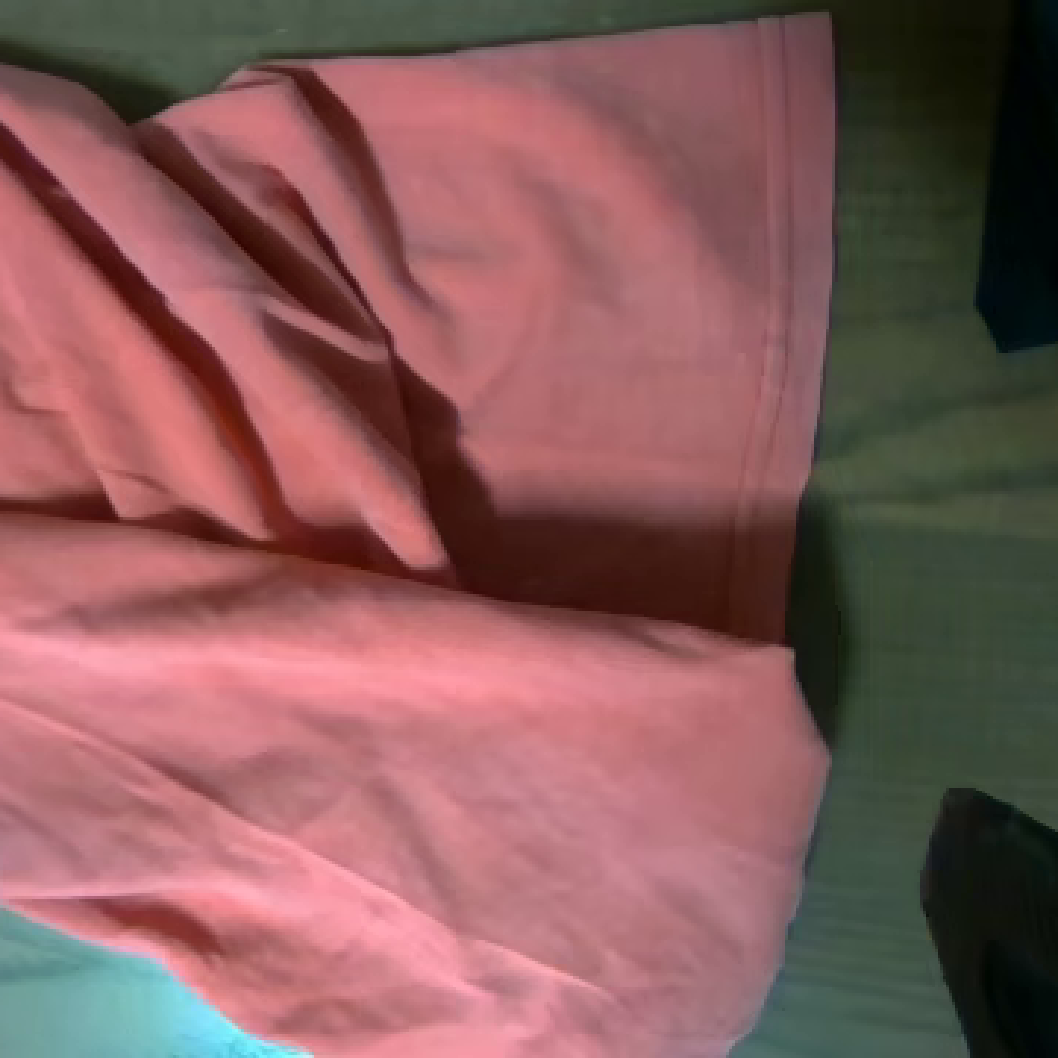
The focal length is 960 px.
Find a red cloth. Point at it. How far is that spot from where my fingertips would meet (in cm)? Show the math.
Where the fingertips would meet: at (444, 875), depth ≈ 9.5 cm
Red cloth: at (157, 483), depth ≈ 29.4 cm
Forward = object depth - fingertip depth = 29.4 - 9.5 = 19.9 cm
Right of the fingertips ≈ -8.9 cm
Down from the fingertips ≈ -4.8 cm
Total distance = √(forward² + right² + down²) = √(19.9² + (-8.9)² + (-4.8)²) = 22.3 cm
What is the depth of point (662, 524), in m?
0.279
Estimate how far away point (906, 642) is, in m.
0.271
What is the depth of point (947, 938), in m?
0.092
